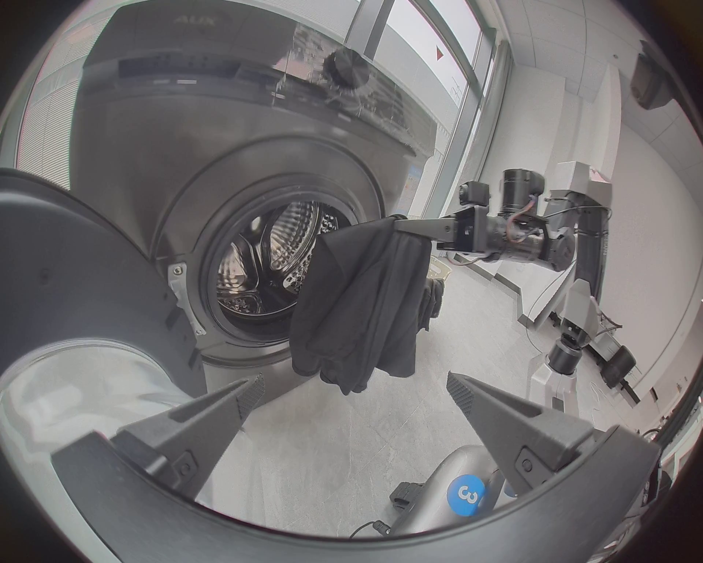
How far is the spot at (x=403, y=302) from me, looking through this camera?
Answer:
About 24.5 cm
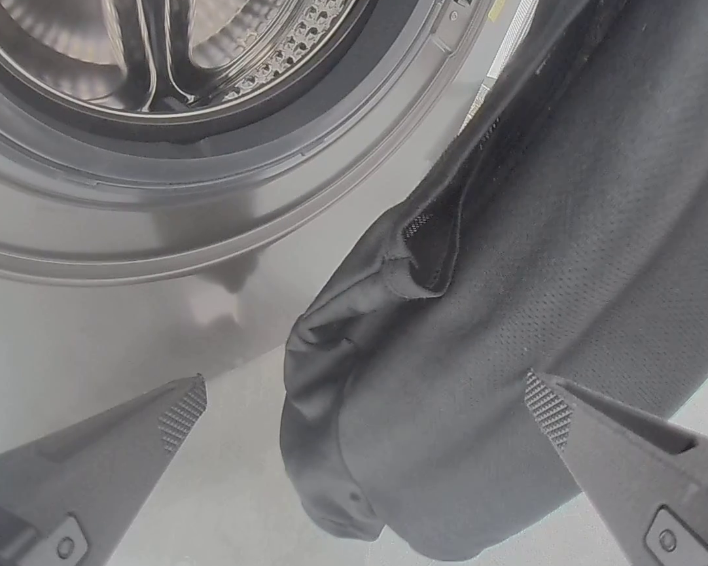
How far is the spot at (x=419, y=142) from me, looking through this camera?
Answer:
About 32.2 cm
